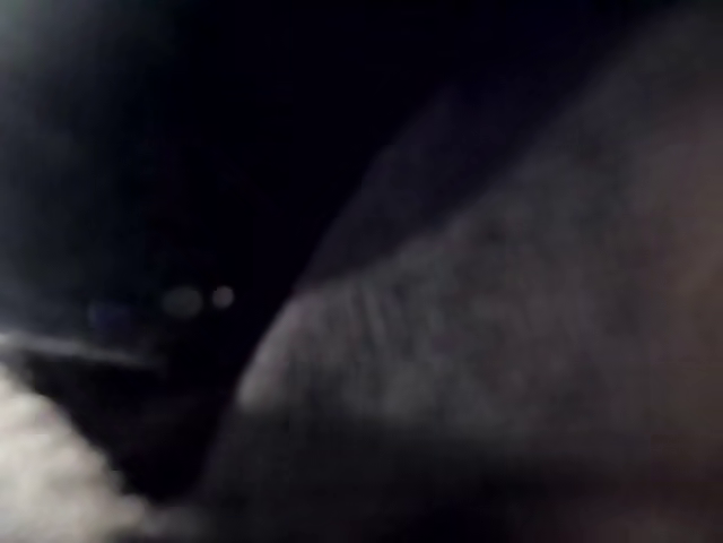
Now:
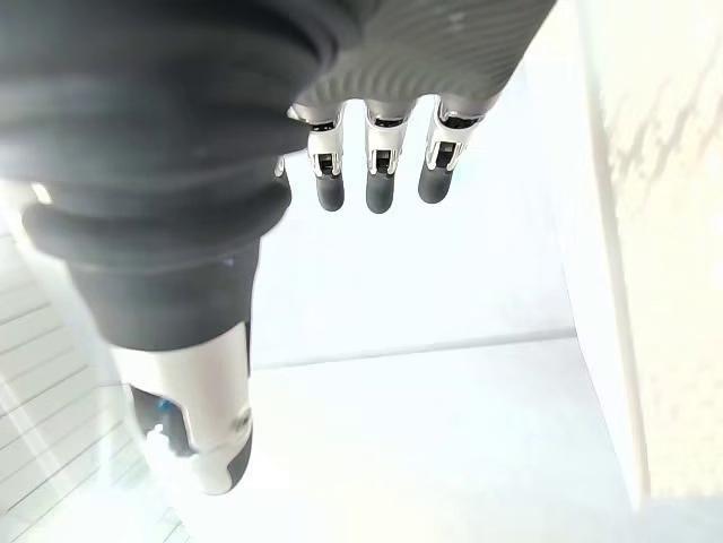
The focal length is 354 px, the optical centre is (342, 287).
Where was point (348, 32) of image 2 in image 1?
moved
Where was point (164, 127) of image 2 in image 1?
moved
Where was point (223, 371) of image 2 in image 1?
moved
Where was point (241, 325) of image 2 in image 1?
moved
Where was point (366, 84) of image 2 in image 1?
moved
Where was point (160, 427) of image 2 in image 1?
moved
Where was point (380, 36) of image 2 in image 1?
moved
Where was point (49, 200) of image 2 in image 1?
moved
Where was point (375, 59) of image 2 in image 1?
moved
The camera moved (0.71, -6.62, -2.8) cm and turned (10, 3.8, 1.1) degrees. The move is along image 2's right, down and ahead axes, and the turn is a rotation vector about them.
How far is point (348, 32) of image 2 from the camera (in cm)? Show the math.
Same point in image 1: it moved, so can't triangulate
Depth ~ 6.1 cm
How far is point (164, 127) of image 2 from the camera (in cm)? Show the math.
Same point in image 1: it moved, so can't triangulate
Depth ~ 4.0 cm
